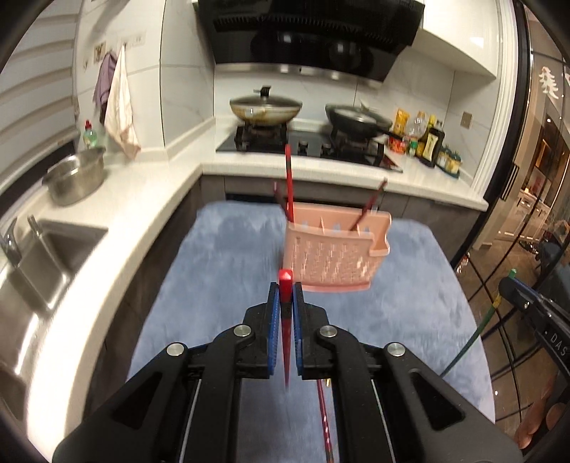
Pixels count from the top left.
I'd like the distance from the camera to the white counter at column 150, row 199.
Roughly 19 inches.

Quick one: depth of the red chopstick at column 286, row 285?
Roughly 4 inches.

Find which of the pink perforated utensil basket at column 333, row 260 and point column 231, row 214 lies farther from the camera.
Point column 231, row 214.

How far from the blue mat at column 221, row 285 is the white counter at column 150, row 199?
Roughly 12 inches.

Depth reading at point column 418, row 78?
Roughly 35 inches.

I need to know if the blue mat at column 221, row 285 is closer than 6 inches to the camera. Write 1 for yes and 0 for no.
0

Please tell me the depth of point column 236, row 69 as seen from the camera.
Roughly 35 inches.

